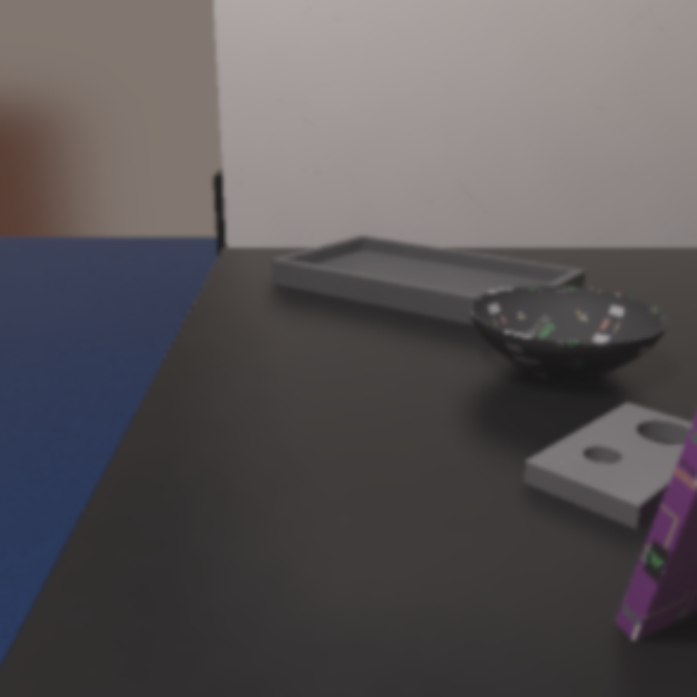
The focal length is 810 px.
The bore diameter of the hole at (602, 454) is 0.6 inches.
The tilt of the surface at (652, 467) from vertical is 90°.
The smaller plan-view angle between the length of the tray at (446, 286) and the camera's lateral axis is 37°.
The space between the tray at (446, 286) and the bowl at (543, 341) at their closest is 0.5 inches.
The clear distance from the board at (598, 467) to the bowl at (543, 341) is 1.0 inches.
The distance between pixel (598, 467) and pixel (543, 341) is 3.3 inches.
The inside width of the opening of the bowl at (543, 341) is 3.7 inches.
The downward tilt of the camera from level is 20°.
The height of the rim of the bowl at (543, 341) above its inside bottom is 1.0 inches.
